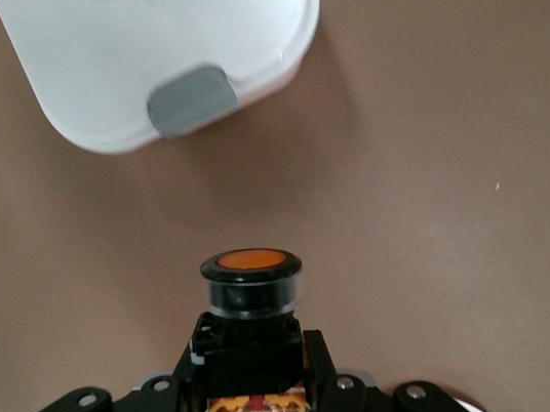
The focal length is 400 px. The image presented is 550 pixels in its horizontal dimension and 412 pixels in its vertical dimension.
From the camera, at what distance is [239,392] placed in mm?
129

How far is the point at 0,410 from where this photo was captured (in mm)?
538

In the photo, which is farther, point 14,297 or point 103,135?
point 14,297

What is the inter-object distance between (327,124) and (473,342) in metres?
0.286

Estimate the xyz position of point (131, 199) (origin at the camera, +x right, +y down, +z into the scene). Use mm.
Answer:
(-172, -8, 480)

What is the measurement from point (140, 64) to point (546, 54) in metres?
0.389

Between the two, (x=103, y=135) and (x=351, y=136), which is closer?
(x=103, y=135)

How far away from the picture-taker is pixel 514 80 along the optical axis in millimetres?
397

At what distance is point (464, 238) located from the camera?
0.418 m

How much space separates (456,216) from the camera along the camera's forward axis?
417mm

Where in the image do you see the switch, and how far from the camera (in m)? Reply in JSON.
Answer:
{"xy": [249, 290], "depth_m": 0.123}

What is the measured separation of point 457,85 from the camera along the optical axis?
407mm

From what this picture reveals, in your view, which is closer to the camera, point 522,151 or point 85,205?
point 522,151

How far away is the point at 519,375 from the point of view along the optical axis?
41.8cm

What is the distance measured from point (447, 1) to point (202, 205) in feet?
1.125

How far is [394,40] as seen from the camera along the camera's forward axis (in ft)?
1.360

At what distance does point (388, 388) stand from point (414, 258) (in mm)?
153

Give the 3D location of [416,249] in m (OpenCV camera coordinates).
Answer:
(0.153, 0.047, 0.427)
